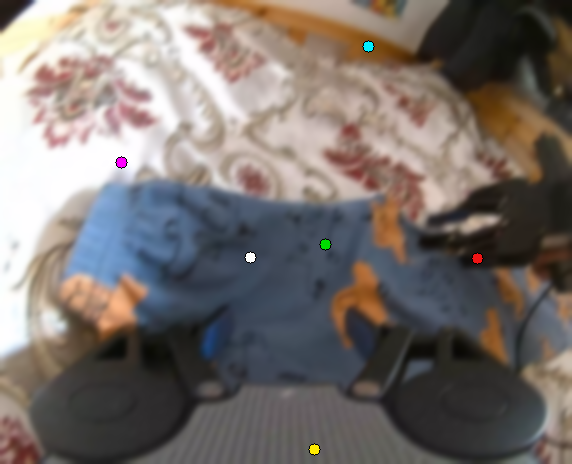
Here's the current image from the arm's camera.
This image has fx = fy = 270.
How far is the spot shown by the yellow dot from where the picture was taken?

39 mm.

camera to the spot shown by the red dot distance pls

Depth: 195 mm.

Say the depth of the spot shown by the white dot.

Looks like 162 mm.

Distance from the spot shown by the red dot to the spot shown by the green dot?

Close to 143 mm.

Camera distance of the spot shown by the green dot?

The depth is 200 mm.

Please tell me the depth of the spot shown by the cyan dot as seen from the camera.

568 mm, roughly.

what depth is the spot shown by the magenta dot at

Roughly 167 mm from the viewpoint.

